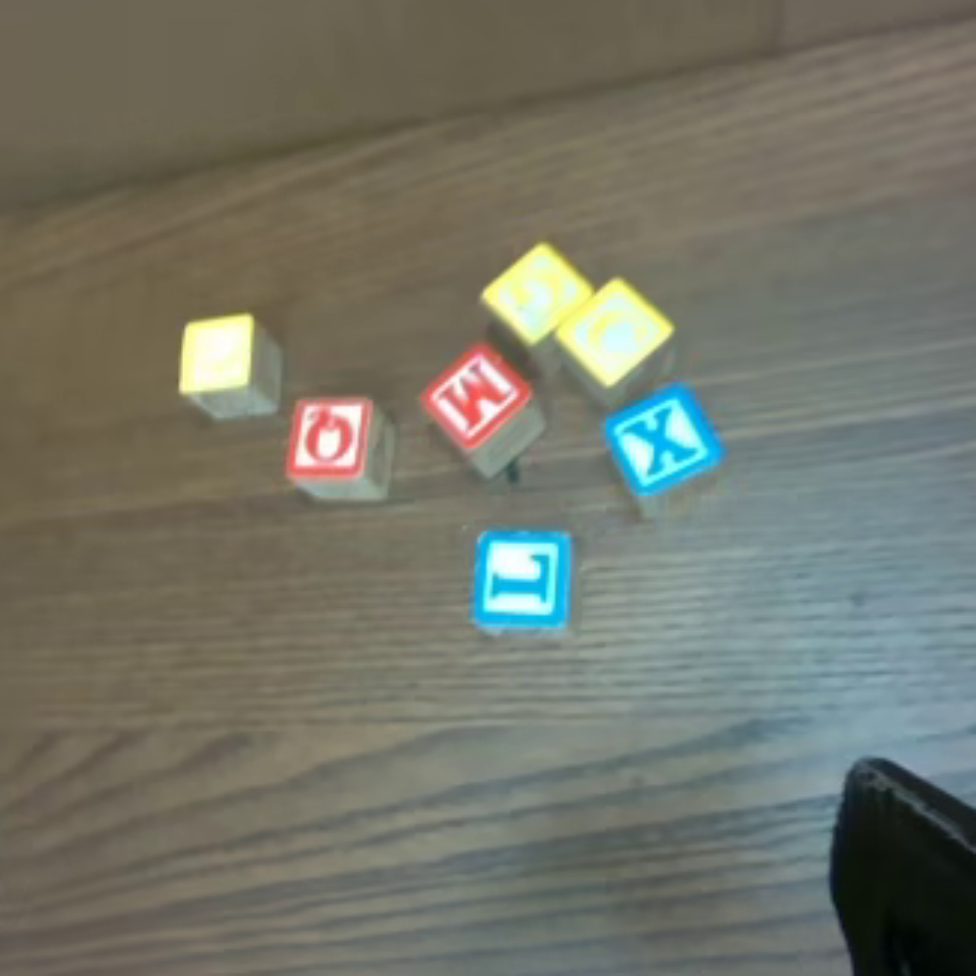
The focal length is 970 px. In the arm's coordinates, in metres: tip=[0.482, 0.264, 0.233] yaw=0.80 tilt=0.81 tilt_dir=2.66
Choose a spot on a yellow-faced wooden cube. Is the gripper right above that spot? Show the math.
Yellow-faced wooden cube: at (616, 335)
Going straight down, the gripper lands at: (620, 804)
Error right in the picture ≈ 0.011 m
Error up in the picture ≈ 0.150 m
Picture right, in the arm's axes = (cos(yaw), sin(yaw)) = (cos(0.80), sin(0.80)) = (0.697, 0.717)
Picture up, in the arm's axes = (-sin(yaw), cos(yaw)) = (-0.717, 0.697)
Move = error right × picture right + error up × picture up = 0.011 × (0.697, 0.717) + 0.150 × (-0.717, 0.697) = (-0.100, 0.112) m
Goal = tip + move = (0.482, 0.264) + (-0.100, 0.112) = (0.382, 0.376) m
Length of the move = √((-0.100)² + 0.112²) = 0.150 m
Lined up (within 0.02 m)? 0.150 ≥ 0.02, so no
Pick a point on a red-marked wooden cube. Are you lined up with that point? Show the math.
Red-marked wooden cube: at (479, 401)
Going straight down, the gripper lands at: (620, 804)
Error right in the picture ≈ -0.037 m
Error up in the picture ≈ 0.131 m
Picture right, in the arm's axes = (cos(yaw), sin(yaw)) = (cos(0.80), sin(0.80)) = (0.697, 0.717)
Picture up, in the arm's axes = (-sin(yaw), cos(yaw)) = (-0.717, 0.697)
Move = error right × picture right + error up × picture up = -0.037 × (0.697, 0.717) + 0.131 × (-0.717, 0.697) = (-0.120, 0.065) m
Goal = tip + move = (0.482, 0.264) + (-0.120, 0.065) = (0.362, 0.329) m
Length of the move = √((-0.120)² + 0.065²) = 0.136 m
Lined up (within 0.02 m)? 0.136 ≥ 0.02, so no
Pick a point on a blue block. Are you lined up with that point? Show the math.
Blue block: at (523, 559)
Going straight down, the gripper lands at: (620, 804)
Error right in the picture ≈ -0.024 m
Error up in the picture ≈ 0.075 m
Picture right, in the arm's axes = (cos(yaw), sin(yaw)) = (cos(0.80), sin(0.80)) = (0.697, 0.717)
Picture up, in the arm's axes = (-sin(yaw), cos(yaw)) = (-0.717, 0.697)
Move = error right × picture right + error up × picture up = -0.024 × (0.697, 0.717) + 0.075 × (-0.717, 0.697) = (-0.071, 0.035) m
Goal = tip + move = (0.482, 0.264) + (-0.071, 0.035) = (0.411, 0.299) m
Length of the move = √((-0.071)² + 0.035²) = 0.079 m
Lined up (within 0.02 m)? 0.079 ≥ 0.02, so no
